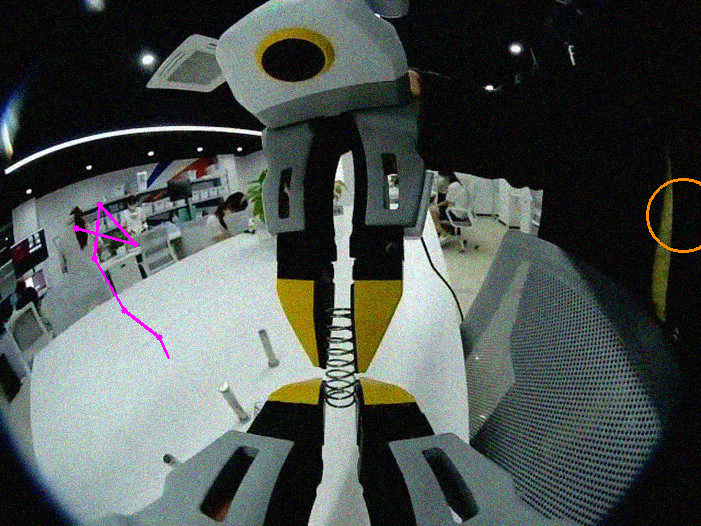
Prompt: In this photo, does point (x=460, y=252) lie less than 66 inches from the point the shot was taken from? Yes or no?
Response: no

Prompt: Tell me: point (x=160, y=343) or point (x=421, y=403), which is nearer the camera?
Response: point (x=421, y=403)

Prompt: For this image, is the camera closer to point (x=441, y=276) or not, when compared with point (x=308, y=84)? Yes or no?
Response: no

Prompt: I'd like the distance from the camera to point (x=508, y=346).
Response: 8.3 inches

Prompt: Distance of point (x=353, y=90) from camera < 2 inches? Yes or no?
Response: no

